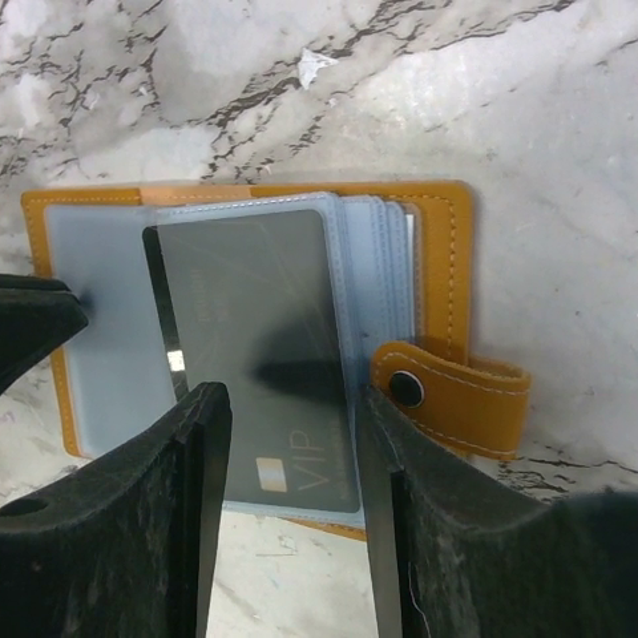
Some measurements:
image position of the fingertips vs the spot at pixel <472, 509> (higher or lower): higher
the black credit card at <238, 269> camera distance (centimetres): 15.9
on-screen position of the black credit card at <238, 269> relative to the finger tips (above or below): above
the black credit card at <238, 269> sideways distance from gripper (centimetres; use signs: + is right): -1.4
